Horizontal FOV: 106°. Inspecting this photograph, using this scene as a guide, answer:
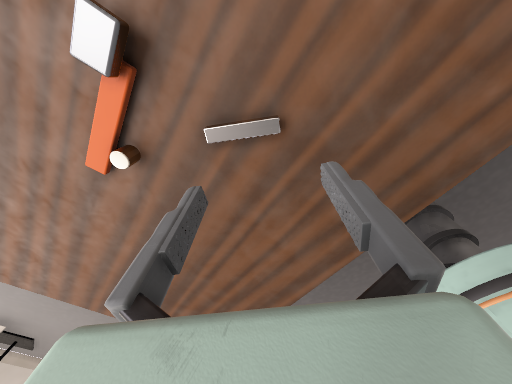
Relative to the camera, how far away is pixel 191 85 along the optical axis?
0.235 metres

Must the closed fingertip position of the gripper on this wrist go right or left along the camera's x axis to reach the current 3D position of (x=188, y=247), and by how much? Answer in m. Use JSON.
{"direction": "left", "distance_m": 0.039}

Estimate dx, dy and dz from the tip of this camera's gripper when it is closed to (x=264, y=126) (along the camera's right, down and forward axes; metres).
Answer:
(0.007, -0.076, 0.106)

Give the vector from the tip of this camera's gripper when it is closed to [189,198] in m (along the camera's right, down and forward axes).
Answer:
(-0.045, 0.009, -0.013)

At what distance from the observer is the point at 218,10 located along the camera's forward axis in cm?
20.0

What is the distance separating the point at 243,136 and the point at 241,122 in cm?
1.7

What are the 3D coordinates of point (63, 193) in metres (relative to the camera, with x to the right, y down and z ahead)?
(-0.320, 0.002, 0.325)

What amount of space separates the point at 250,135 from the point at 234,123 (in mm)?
24

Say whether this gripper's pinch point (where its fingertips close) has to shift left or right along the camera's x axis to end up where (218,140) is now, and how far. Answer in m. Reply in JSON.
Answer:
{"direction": "left", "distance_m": 0.052}

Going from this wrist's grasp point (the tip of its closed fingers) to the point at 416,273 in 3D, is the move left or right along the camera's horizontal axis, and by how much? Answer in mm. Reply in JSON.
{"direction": "right", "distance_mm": 41}

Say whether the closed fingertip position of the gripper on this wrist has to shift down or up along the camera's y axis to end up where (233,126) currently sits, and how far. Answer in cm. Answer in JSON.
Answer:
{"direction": "up", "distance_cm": 7.6}

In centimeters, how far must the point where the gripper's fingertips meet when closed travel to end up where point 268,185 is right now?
16.8

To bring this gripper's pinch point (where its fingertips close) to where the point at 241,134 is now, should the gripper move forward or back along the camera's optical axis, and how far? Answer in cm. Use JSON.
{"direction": "forward", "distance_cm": 11.2}

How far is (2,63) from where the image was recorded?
0.760 ft

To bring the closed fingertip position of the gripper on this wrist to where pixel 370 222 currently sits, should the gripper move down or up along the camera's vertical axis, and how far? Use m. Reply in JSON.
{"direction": "down", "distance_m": 0.017}

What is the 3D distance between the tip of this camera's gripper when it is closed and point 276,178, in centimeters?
16.3

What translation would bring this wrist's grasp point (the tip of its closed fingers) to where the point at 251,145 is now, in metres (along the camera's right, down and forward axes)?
(-0.010, -0.059, 0.135)

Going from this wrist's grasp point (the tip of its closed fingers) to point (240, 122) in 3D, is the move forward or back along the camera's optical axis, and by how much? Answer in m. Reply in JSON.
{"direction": "forward", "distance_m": 0.107}

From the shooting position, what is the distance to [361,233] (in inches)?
3.02

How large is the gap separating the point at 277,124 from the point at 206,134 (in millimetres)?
90
